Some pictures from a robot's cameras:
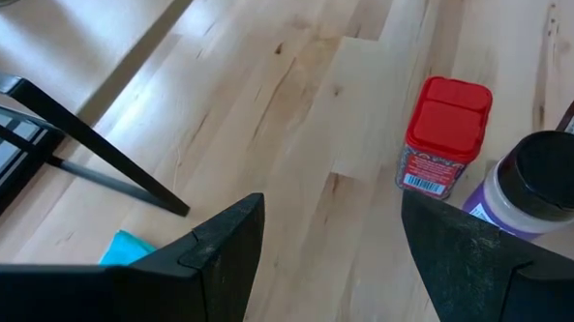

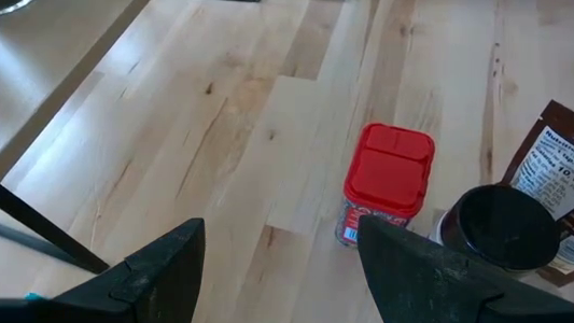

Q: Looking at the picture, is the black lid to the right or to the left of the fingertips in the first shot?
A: Right.
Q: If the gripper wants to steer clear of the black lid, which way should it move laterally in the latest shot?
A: Left.
